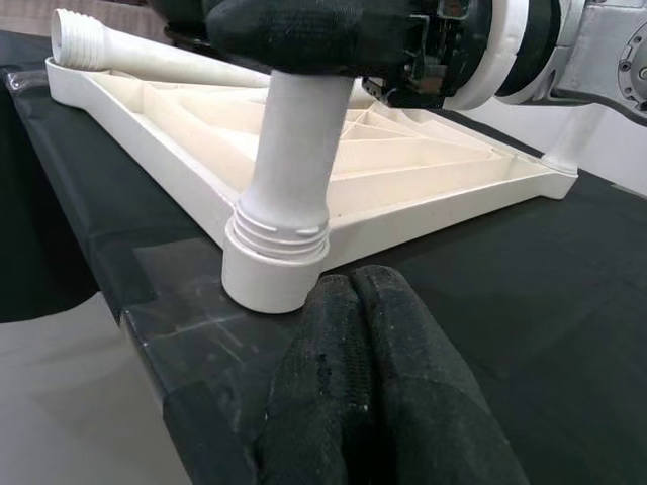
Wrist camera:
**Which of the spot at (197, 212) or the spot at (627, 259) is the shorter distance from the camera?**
spot at (197, 212)

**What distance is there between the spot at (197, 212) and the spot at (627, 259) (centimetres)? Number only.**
36.8

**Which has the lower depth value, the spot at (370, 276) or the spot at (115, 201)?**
spot at (370, 276)

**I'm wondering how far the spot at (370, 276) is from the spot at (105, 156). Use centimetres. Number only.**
26.4

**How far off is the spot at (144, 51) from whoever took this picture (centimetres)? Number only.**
35.5

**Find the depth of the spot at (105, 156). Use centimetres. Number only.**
27.9

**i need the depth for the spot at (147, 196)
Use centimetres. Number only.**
24.3

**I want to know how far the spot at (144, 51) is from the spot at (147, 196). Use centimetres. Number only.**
19.2

